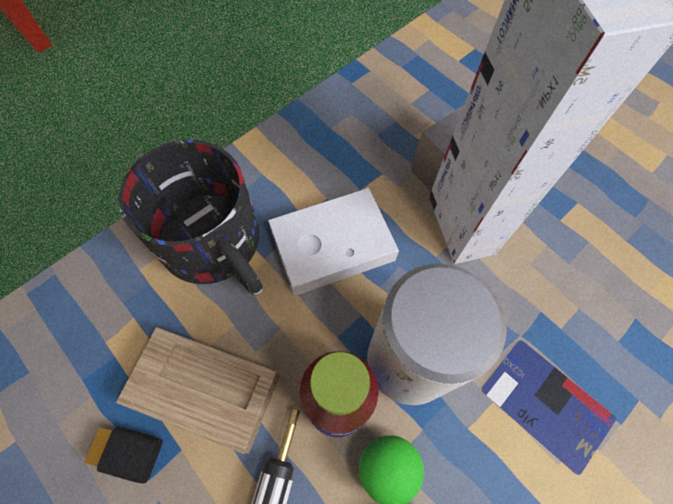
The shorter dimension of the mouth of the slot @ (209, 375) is 24 mm.
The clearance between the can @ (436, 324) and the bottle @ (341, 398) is 8 mm.
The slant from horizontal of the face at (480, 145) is 90°.
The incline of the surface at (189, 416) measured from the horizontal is 0°.
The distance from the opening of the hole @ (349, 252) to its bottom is 4 mm.
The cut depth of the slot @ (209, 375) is 6 mm.
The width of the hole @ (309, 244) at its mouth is 19 mm.
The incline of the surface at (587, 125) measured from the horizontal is 90°.
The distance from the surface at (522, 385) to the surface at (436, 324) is 152 mm.
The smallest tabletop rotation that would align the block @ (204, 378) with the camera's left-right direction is 20°.
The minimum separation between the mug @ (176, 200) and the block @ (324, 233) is 10 mm.
